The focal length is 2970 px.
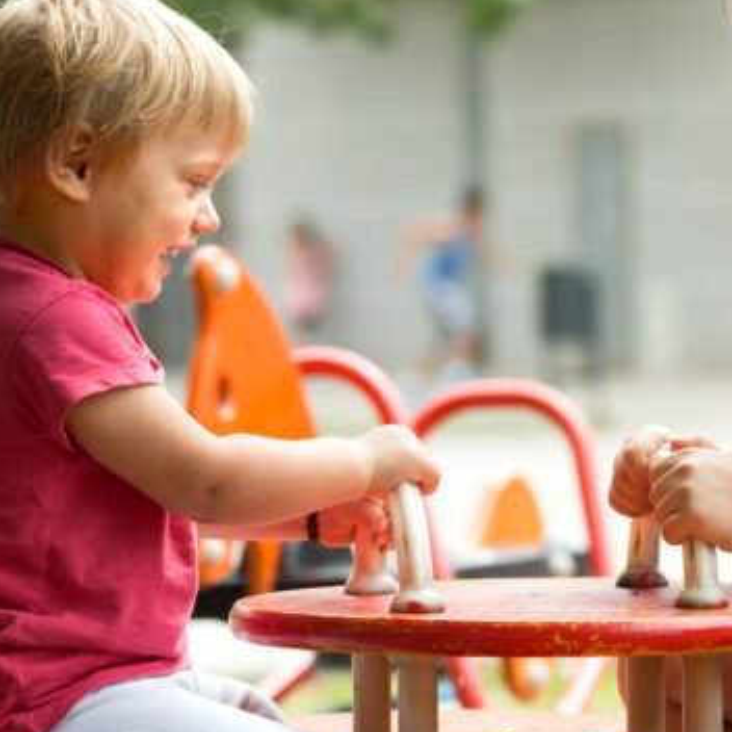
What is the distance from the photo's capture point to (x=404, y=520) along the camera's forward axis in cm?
305

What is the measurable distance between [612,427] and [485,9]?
656 cm

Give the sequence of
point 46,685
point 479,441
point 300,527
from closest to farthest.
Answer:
1. point 46,685
2. point 300,527
3. point 479,441

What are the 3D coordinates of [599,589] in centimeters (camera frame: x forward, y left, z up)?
(330, -26, -25)

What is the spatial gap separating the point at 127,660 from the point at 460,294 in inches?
885

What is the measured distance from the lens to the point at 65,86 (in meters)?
3.00

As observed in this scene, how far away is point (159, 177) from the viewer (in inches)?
120

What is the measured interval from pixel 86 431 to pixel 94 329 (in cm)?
11

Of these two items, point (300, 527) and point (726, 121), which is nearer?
point (300, 527)

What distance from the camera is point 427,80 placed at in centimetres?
2971

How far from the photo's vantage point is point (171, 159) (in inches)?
120

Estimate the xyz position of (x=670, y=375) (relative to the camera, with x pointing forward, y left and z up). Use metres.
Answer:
(27.49, -2.83, -0.09)

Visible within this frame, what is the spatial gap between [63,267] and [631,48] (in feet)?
84.3

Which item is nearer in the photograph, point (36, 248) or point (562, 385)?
point (36, 248)

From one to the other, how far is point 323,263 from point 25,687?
26.9 meters

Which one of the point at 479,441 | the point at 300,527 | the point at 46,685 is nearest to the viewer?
the point at 46,685

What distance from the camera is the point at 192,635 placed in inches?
361

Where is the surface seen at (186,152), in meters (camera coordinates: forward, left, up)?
(3.05, 0.18, 0.22)

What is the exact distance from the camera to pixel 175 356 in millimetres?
31744

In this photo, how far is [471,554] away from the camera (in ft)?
20.5

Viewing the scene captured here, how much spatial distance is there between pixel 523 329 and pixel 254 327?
23.9 m

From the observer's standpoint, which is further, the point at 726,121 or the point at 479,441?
the point at 726,121

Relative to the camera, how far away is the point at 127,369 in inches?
117
